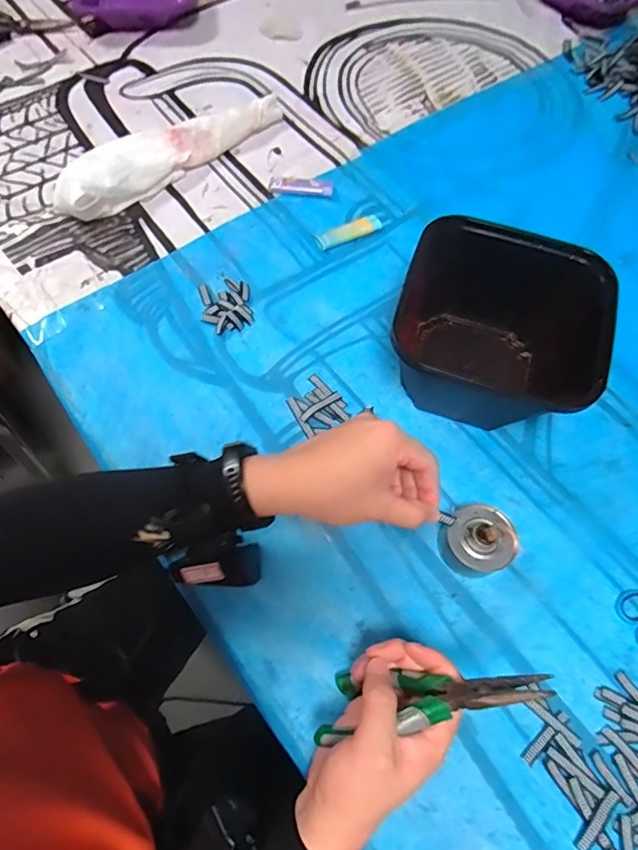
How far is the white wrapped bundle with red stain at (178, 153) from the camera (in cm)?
64.6
